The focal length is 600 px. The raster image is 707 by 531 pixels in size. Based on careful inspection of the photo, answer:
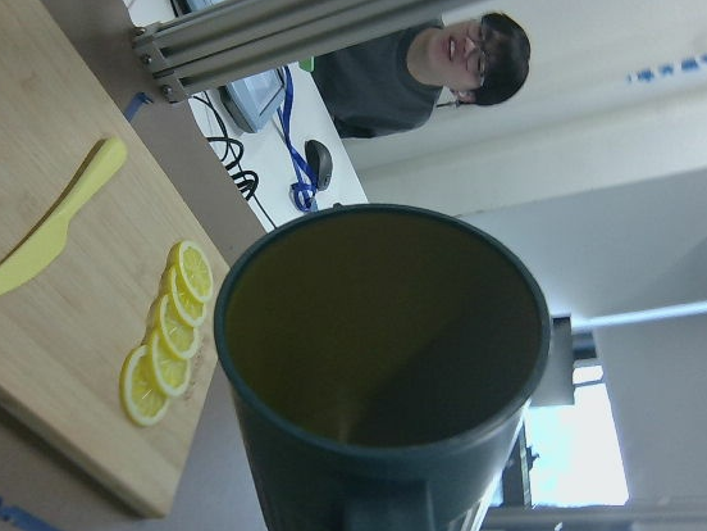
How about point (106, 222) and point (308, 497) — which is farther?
point (106, 222)

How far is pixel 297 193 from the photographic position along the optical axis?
3.695ft

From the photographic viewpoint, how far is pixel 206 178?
618 mm

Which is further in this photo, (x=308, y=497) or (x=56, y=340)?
(x=56, y=340)

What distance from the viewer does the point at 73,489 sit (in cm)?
39.0

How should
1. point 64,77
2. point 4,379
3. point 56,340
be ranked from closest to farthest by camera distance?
point 4,379 < point 56,340 < point 64,77

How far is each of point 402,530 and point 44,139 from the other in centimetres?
37.9

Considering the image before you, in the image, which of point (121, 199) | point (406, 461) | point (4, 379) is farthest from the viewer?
point (121, 199)

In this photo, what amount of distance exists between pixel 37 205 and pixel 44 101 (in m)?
0.076

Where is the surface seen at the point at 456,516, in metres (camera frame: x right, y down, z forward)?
(0.023, 0.056, 0.134)

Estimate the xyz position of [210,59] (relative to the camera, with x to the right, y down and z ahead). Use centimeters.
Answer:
(-12.8, -18.5, 52.9)

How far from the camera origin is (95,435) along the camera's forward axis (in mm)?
394

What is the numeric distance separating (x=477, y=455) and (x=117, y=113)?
439 mm

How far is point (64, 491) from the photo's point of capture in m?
0.383

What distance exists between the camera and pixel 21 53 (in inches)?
15.19

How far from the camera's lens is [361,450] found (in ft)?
0.375

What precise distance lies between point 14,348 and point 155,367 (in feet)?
0.394

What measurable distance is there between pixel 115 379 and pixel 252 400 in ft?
1.105

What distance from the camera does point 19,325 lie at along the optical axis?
13.79 inches

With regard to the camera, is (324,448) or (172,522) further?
(172,522)

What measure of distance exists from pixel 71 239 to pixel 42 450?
0.138 meters

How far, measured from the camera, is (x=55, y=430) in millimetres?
364

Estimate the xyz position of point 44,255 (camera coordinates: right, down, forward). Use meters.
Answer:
(-0.197, -0.006, 0.373)
